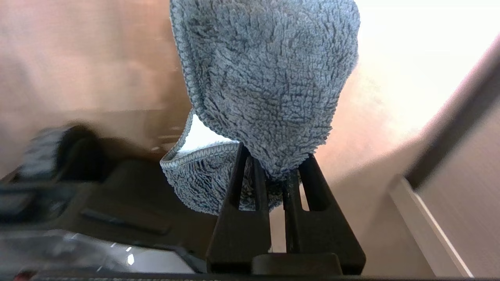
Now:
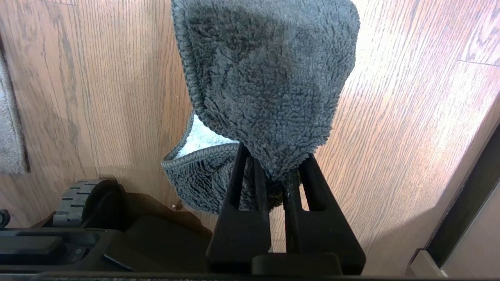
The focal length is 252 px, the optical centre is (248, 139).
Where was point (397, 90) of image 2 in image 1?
[400, 11]
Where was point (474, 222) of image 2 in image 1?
[454, 151]
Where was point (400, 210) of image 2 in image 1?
[386, 141]
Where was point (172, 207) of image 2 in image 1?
[155, 149]
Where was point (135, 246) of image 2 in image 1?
[117, 197]
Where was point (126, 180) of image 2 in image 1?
[98, 125]
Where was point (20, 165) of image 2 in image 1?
out of view
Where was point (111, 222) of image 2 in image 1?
[90, 170]
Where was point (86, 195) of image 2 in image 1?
[52, 146]
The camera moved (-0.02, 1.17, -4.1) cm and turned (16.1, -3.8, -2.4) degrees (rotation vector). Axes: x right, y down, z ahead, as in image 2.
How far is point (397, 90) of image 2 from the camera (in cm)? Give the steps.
Same point in image 1: (400, 11)
Lens distortion: small
Without the rotation = (400, 11) rotated by (-16.1, 3.8, 2.4) degrees = (412, 94)
Parallax in x = 412 - 397 = 15 px
Pixels from centre = 412 - 248 = 164 px
Depth = (focal length * move right - pixels from centre * move ahead) / parallax = (252 * (-0.02) - 164 * (-4.1)) / 15 = (-5.04 - (-672.4)) / 15 = 667.36 / 15 = 44.5 cm
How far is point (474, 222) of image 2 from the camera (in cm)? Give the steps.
Same point in image 1: (454, 151)
Lens distortion: too large to triangulate
Depth by eye ~ 47.2 cm
